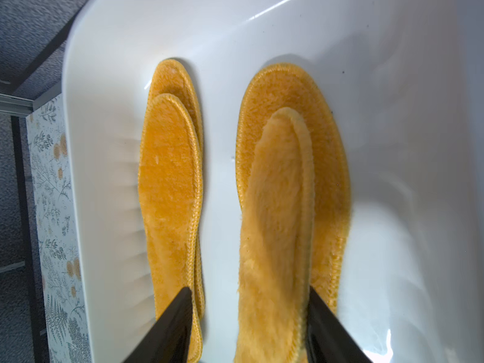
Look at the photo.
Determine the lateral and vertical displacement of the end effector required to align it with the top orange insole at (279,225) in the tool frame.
right: 1.6 cm, then up: 2.7 cm

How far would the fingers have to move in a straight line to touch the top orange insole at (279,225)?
3.5 cm

